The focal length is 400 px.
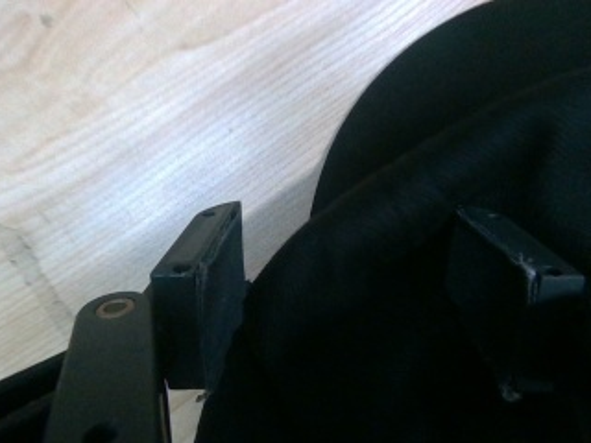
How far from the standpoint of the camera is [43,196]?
0.161 meters

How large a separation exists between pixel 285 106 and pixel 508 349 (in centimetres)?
11.8

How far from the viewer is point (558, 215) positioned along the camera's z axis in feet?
0.355

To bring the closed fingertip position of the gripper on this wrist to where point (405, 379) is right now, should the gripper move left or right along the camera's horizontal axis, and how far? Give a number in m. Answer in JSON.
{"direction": "right", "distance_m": 0.018}

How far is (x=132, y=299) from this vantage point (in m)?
0.073

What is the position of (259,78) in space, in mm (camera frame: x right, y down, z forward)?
(-14, -57, 160)

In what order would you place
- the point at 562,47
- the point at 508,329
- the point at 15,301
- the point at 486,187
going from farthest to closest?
the point at 15,301
the point at 562,47
the point at 486,187
the point at 508,329

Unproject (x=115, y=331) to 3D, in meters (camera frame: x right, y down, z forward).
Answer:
(-0.029, 0.018, 0.066)

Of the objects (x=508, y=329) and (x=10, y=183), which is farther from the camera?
(x=10, y=183)

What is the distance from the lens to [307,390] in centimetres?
11.8

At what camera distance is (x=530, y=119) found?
4.18 inches

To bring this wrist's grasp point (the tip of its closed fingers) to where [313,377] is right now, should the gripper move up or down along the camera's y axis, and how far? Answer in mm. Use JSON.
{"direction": "down", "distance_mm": 38}

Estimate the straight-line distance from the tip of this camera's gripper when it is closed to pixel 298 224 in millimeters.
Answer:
42

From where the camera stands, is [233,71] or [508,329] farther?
[233,71]

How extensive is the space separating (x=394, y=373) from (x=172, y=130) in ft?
0.394

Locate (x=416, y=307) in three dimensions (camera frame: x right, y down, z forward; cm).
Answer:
(3.5, 2.5, 11.4)

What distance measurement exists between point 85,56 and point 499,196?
165 millimetres

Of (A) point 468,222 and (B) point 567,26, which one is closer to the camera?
(A) point 468,222

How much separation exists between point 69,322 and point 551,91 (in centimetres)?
18.0

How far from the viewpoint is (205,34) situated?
0.537ft

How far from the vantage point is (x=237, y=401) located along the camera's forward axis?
11.9cm

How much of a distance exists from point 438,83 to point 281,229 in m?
0.078

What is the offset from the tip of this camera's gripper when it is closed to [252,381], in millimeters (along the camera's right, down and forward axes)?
(-27, 40, 8)

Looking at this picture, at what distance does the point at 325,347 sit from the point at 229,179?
2.93 inches

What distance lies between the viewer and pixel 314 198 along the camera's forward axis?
0.498 feet

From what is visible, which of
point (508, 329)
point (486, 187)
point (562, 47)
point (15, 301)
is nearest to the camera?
point (508, 329)

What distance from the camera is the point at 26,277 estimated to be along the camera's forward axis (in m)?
0.157
